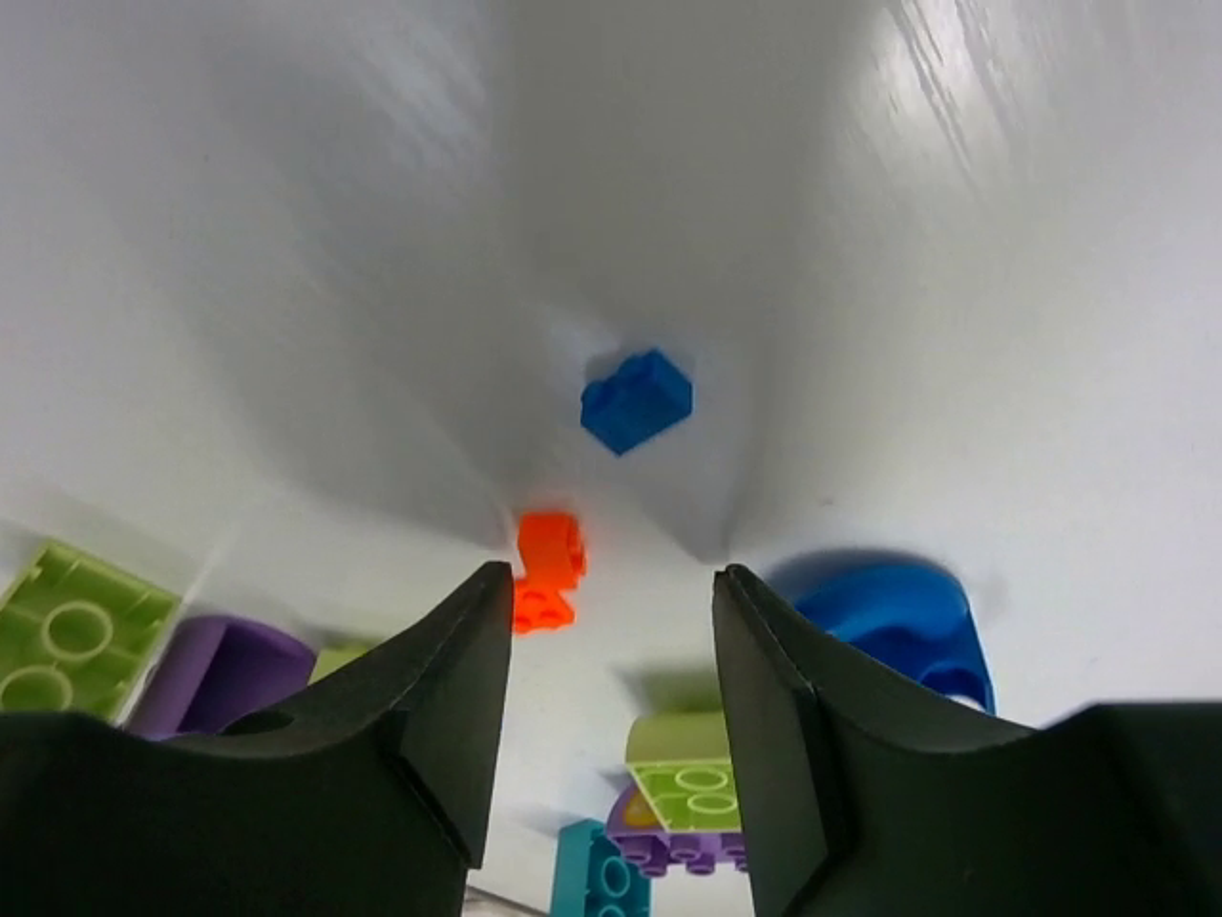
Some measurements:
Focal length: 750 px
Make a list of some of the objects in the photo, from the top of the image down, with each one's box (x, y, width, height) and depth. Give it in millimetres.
1. blue toy block: [580, 350, 113, 107]; 117 mm
2. orange toy block: [517, 512, 69, 78]; 147 mm
3. lime green toy block: [0, 543, 179, 177]; 165 mm
4. blue toy block: [792, 564, 203, 150]; 152 mm
5. orange toy block: [514, 579, 61, 55]; 165 mm
6. purple toy block: [128, 615, 189, 122]; 182 mm
7. lime green toy block: [626, 713, 115, 120]; 181 mm
8. purple toy block: [605, 785, 142, 92]; 227 mm
9. blue toy block: [548, 820, 103, 97]; 263 mm

